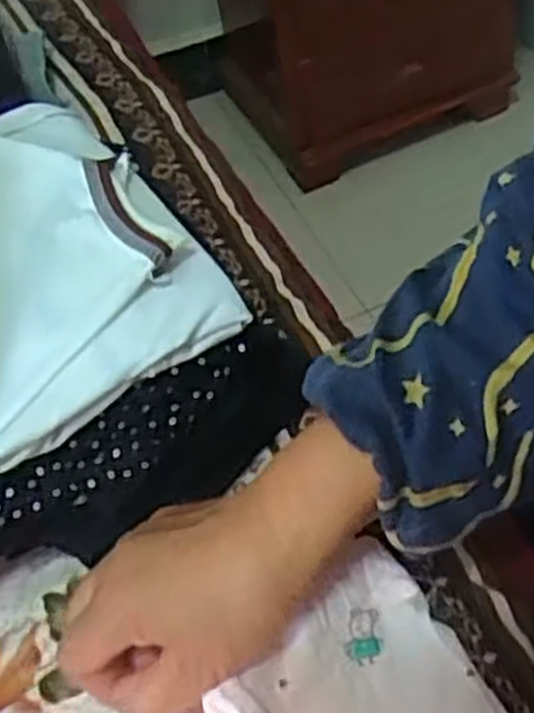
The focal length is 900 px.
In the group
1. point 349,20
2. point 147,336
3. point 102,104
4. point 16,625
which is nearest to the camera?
point 147,336

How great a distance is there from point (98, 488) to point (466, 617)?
0.18 meters

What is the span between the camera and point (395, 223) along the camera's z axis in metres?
1.28

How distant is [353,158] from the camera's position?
51.84 inches

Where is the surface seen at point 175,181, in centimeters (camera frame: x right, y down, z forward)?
(-6.3, -12.2, 62.4)

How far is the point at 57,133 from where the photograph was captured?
545 mm

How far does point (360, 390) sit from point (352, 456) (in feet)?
0.09

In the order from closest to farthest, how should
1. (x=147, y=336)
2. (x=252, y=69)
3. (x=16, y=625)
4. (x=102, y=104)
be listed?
(x=147, y=336)
(x=16, y=625)
(x=102, y=104)
(x=252, y=69)

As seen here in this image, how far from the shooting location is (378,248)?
1259 mm

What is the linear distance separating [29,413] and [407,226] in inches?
37.41

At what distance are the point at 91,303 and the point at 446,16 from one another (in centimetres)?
99.6

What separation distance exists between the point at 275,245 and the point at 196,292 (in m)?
0.18

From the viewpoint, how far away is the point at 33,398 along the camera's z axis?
1.340 ft

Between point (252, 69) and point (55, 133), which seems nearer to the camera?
point (55, 133)

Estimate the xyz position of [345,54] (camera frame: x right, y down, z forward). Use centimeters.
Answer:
(11.2, -43.5, 124.9)

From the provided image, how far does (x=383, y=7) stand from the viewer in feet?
3.92

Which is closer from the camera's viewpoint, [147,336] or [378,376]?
[378,376]

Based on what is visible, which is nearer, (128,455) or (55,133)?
(128,455)

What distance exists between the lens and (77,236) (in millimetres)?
465

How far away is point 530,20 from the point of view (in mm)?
1301

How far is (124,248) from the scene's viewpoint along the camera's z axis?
438 mm

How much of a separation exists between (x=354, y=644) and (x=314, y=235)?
905mm

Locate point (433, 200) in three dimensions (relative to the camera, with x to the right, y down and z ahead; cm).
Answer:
(24.4, -23.0, 128.9)
